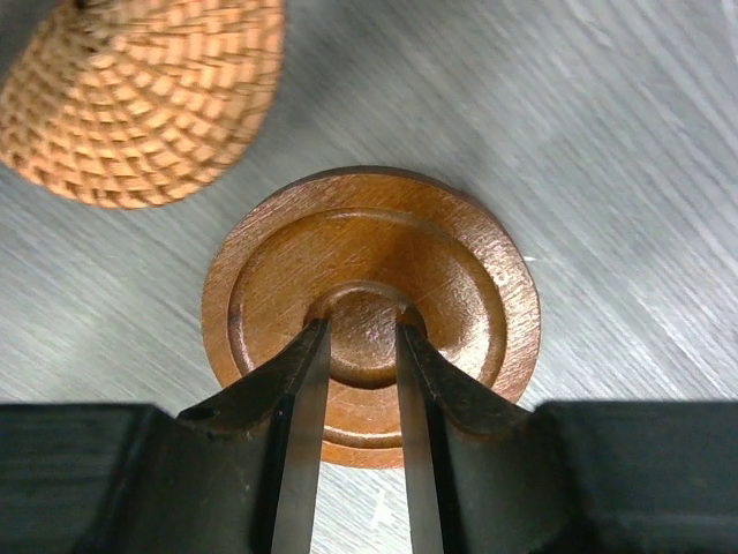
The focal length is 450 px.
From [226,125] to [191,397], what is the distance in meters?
0.105

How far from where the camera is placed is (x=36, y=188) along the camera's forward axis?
0.474 ft

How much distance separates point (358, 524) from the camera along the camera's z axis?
19.7 centimetres

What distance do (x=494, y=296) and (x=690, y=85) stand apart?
0.076m

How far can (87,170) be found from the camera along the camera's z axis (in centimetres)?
13.5

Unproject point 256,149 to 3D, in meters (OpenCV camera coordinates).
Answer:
(-0.034, -0.038, 0.134)

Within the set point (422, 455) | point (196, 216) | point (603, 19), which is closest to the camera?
point (422, 455)

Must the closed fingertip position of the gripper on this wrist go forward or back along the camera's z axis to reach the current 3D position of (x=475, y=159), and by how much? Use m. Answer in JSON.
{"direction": "back", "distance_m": 0.019}

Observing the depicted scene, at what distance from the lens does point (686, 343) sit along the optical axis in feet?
0.488

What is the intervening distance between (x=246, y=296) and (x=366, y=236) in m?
0.045

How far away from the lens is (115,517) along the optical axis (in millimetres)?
30

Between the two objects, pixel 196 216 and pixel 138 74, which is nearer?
pixel 138 74

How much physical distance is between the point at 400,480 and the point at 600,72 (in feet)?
0.523

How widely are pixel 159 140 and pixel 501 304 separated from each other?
11.2cm

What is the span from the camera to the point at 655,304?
5.68 inches

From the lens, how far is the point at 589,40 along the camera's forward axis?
0.382 feet

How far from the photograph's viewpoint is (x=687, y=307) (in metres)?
0.144

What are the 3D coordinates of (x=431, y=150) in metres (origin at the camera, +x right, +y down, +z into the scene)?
(0.018, -0.037, 0.131)

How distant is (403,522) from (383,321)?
0.103 metres

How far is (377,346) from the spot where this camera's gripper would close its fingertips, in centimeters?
0.8

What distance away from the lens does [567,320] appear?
14.9 cm

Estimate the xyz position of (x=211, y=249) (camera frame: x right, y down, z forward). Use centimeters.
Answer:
(-5.2, -0.9, 14.9)

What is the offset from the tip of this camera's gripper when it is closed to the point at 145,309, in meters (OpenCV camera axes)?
(-0.077, -0.006, 0.010)

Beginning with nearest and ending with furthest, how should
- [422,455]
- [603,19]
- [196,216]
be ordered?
[422,455] < [603,19] < [196,216]

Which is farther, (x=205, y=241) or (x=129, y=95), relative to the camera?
(x=205, y=241)

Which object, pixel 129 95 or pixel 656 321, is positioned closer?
pixel 129 95

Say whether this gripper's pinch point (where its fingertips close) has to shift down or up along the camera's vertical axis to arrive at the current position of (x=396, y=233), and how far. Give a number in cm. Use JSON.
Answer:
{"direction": "up", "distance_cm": 3.0}
